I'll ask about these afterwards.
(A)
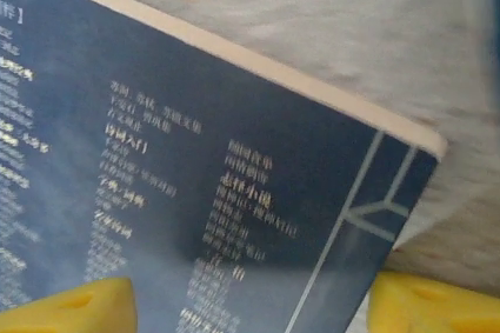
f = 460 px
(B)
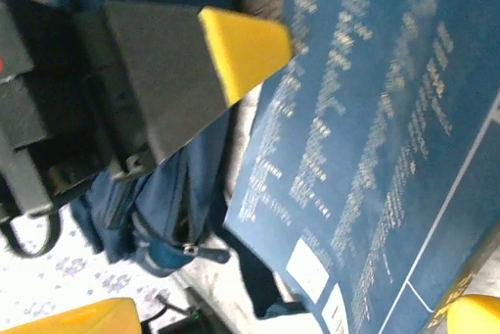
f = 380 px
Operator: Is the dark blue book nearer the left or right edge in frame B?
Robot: right
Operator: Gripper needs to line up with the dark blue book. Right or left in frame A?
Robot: left
